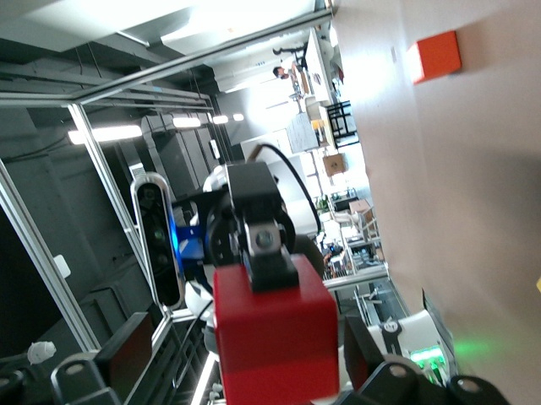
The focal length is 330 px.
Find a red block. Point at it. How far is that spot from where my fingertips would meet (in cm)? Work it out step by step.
Where the fingertips would meet: pixel (251, 322), depth ≈ 16.4 cm
Red block: pixel (276, 337), depth ≈ 15.3 cm
Forward = object depth − fingertip depth = 15.3 − 16.4 = -1.1 cm
Right of the fingertips ≈ 1.3 cm
Down from the fingertips ≈ 0.3 cm
Distance = √(forward² + right² + down²) = √((-1.1)² + 1.3² + 0.3²) = 1.7 cm
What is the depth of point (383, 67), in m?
0.780
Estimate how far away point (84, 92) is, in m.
1.457
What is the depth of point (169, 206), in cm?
26.9
